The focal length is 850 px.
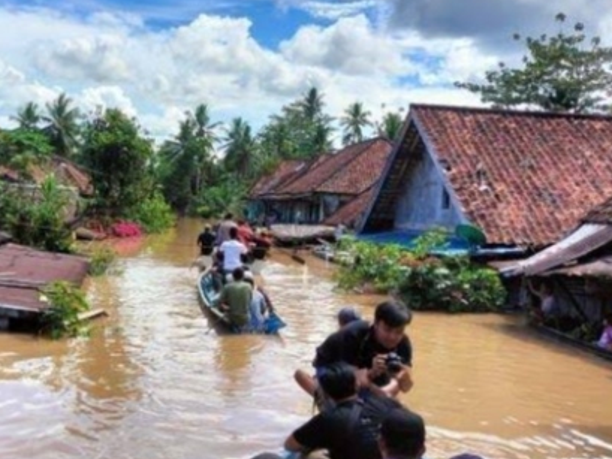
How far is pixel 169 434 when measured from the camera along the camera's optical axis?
9.02m

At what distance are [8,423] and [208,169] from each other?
66352mm

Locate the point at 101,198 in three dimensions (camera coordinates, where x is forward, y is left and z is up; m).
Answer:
(39.55, 9.67, 1.48)

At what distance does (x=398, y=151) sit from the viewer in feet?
83.9

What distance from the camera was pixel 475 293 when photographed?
19.6m

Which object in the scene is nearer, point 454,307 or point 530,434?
point 530,434

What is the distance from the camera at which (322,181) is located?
148 feet

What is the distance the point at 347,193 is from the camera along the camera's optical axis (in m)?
42.7

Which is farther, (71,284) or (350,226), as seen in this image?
(350,226)

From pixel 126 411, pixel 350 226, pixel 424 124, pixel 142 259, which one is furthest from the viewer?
pixel 350 226

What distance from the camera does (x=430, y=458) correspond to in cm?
862

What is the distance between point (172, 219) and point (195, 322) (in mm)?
35120

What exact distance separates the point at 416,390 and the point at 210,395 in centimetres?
288

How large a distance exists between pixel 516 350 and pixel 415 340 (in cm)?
185

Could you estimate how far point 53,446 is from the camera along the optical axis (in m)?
8.27

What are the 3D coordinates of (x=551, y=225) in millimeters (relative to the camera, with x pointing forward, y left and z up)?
(21566, -6150, 115)

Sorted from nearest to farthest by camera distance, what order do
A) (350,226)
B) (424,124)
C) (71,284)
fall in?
1. (71,284)
2. (424,124)
3. (350,226)

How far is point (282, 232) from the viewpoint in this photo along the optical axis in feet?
130

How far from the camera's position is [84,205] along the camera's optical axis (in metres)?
34.5

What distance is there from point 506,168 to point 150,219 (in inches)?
926

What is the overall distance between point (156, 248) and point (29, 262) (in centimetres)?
1796

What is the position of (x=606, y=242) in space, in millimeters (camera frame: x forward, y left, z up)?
(15539, -5414, -241)
